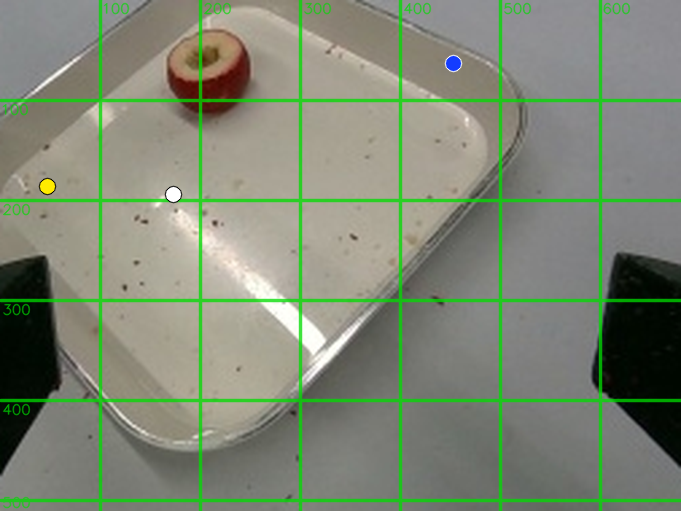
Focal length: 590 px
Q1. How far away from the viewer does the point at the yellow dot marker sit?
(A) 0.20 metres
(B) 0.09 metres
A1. (A) 0.20 metres

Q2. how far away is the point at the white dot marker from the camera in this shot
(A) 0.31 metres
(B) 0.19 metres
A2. (B) 0.19 metres

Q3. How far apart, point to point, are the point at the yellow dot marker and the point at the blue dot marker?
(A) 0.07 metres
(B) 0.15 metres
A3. (B) 0.15 metres

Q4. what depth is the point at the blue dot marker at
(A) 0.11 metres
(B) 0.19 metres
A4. (B) 0.19 metres

